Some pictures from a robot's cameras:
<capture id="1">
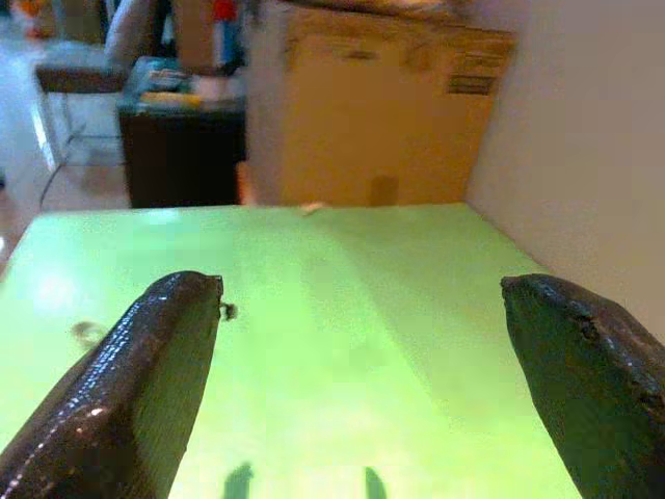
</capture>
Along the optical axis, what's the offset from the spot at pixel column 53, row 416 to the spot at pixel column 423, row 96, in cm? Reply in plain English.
By about 52 centimeters.
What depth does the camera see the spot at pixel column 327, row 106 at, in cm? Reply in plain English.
54 centimeters.
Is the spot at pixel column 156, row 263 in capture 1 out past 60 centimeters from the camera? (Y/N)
N.
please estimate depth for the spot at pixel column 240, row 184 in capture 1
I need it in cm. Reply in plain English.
Depth: 87 centimeters.
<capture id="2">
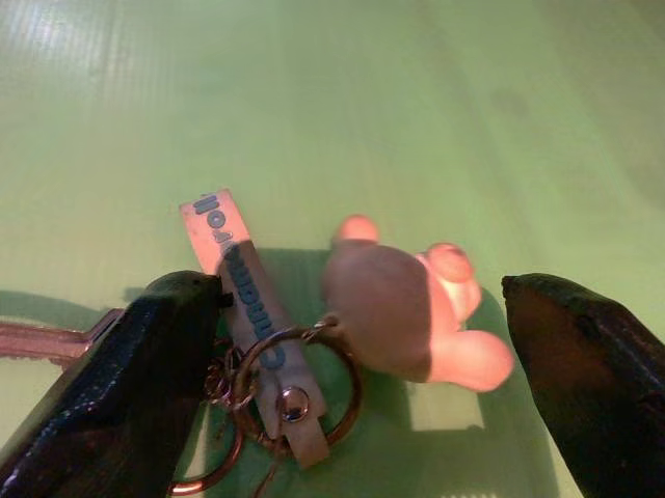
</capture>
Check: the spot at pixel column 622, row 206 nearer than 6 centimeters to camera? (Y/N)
N.
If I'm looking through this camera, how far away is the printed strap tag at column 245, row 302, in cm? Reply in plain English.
Somewhere near 11 centimeters.
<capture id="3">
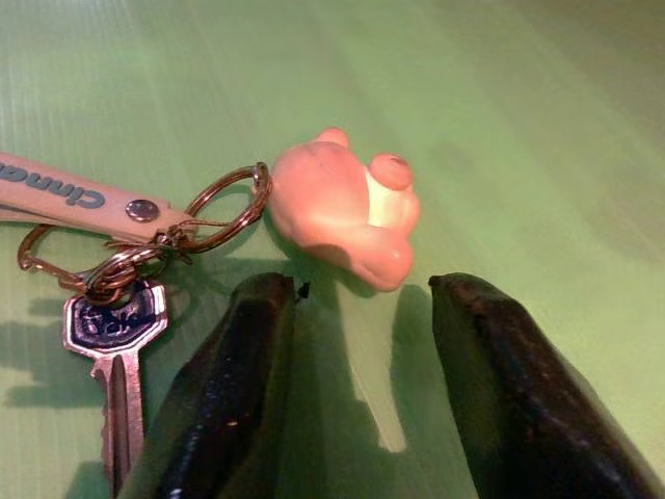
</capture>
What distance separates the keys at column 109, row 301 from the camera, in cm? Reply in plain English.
Around 10 centimeters.
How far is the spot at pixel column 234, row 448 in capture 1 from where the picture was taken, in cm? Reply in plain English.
28 centimeters from the camera.
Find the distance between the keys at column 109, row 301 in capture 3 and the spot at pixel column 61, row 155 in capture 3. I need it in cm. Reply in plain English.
approx 5 centimeters
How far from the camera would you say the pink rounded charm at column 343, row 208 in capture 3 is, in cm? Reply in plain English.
The depth is 11 centimeters.
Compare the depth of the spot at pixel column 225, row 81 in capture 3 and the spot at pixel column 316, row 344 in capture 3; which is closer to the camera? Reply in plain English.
The spot at pixel column 316, row 344 in capture 3 is closest.
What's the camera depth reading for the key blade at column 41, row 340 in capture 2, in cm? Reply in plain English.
Somewhere near 9 centimeters.
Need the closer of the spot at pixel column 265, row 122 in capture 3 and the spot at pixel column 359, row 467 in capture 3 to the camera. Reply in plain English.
The spot at pixel column 359, row 467 in capture 3, it seems.
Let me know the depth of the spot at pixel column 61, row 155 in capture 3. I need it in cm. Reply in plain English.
Its depth is about 12 centimeters.
